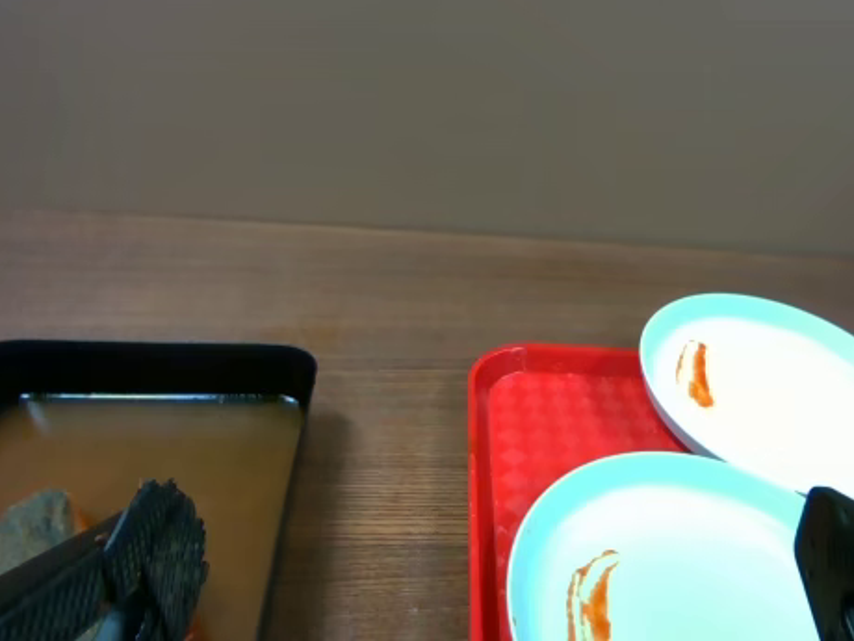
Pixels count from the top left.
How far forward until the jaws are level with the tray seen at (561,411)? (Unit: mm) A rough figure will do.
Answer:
Approximately 244 mm
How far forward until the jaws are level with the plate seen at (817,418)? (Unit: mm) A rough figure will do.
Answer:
Approximately 251 mm
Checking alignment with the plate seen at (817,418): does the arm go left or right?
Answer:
Right
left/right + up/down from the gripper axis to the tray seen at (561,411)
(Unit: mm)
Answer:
40 mm to the right, 154 mm down
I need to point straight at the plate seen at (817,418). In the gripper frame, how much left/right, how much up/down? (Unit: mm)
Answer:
210 mm to the right, 166 mm down
